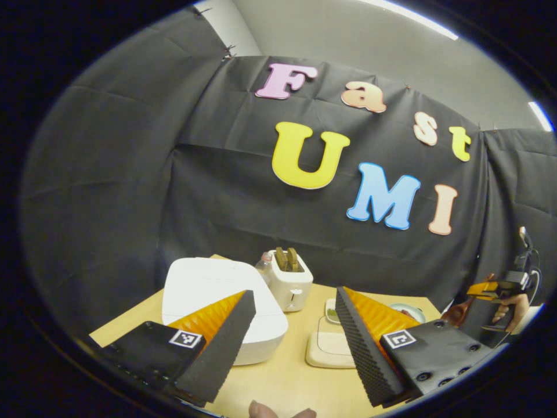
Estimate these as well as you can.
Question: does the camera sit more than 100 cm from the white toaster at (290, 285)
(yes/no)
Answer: no

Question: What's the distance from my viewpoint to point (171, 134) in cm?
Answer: about 74.0 cm

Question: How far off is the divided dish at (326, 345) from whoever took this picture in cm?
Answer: about 38.2 cm

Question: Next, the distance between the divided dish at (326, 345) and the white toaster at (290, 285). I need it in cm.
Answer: about 25.1 cm

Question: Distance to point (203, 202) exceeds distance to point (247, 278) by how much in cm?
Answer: about 36.1 cm

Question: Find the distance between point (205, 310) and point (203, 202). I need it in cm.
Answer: about 77.3 cm

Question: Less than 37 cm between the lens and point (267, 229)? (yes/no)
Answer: no

